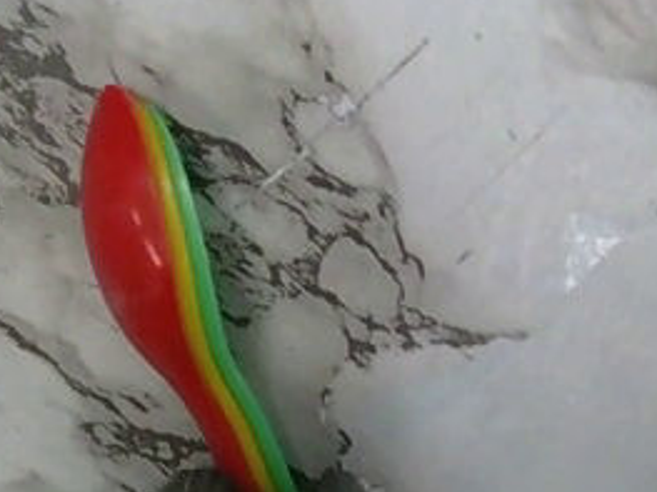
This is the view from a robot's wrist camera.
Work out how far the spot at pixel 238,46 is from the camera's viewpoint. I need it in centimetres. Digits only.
13.8

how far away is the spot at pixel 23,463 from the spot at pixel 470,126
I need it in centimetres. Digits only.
7.7

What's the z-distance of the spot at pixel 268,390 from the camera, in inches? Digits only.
5.8

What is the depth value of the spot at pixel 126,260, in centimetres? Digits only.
13.3

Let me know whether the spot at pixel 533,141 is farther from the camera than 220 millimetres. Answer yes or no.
No

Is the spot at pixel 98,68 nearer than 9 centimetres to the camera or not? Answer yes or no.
No

